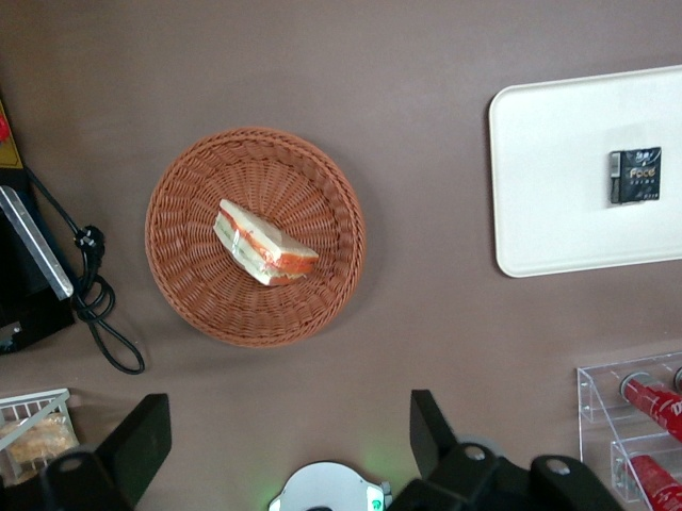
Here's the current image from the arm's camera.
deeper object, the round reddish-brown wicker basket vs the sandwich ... the round reddish-brown wicker basket
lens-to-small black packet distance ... 55.8 cm
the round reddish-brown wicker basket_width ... 29.1 cm
